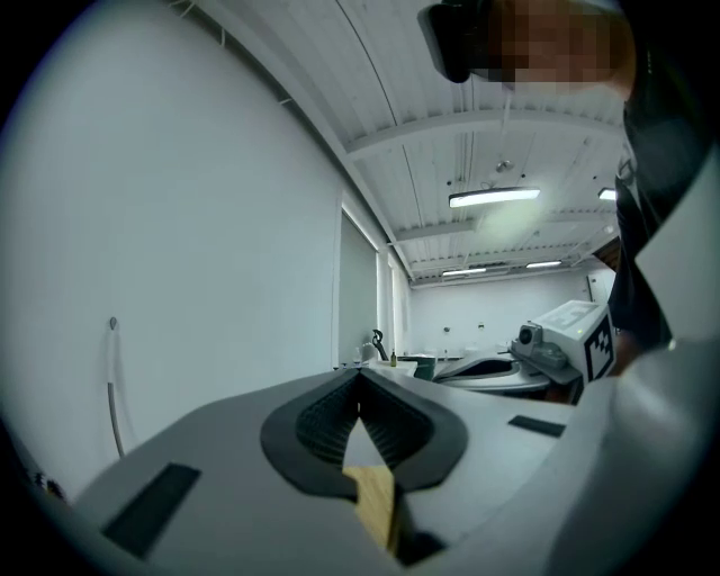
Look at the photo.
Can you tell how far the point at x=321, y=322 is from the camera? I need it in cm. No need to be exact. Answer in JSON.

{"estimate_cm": 102}

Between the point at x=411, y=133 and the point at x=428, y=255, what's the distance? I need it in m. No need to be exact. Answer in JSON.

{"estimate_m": 2.58}

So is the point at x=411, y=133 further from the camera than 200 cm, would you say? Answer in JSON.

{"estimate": false}

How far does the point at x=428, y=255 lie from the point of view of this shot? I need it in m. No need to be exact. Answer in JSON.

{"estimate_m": 3.35}

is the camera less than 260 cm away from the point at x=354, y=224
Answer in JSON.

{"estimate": true}

